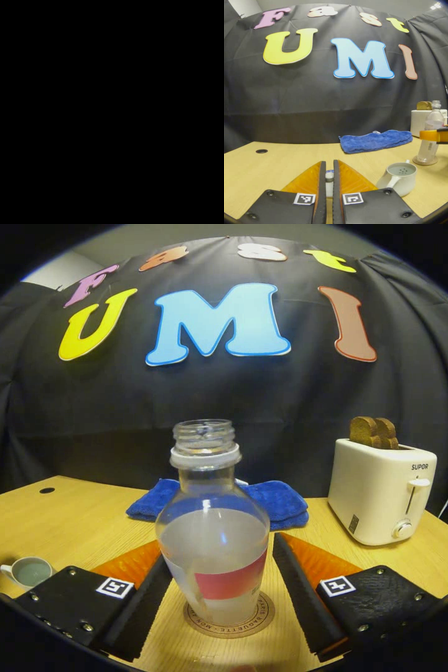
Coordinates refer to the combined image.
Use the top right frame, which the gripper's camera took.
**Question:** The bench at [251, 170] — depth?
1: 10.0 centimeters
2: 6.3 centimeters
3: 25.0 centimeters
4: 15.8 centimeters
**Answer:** 3

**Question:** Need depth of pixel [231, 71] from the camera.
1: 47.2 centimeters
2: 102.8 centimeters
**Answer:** 1

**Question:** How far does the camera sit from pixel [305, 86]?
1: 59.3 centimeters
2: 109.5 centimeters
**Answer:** 1

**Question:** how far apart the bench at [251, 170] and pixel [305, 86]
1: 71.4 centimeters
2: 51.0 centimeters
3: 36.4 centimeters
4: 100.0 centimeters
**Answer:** 2

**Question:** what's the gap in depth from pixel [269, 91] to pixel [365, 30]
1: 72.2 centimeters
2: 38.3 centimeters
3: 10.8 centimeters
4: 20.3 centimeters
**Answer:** 3

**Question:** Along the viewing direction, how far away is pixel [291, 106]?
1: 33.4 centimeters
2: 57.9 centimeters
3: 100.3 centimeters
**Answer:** 2

